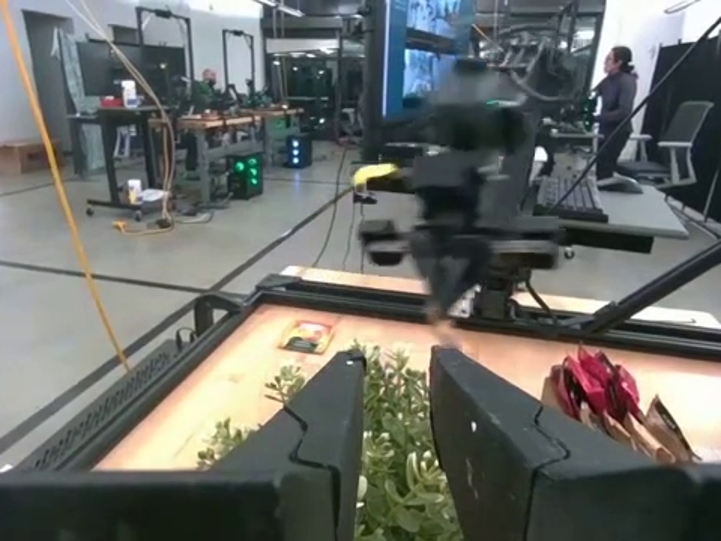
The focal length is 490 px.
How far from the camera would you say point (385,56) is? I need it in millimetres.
It's roughly 1150 mm from the lens.
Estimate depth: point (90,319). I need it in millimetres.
Looks like 2569 mm.
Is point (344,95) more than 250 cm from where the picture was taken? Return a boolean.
true
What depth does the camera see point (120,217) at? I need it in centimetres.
437.4 cm.
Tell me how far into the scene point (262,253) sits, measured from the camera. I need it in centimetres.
I'd say 360.5 cm.
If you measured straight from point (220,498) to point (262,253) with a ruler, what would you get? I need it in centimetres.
That's roughly 364.7 cm.
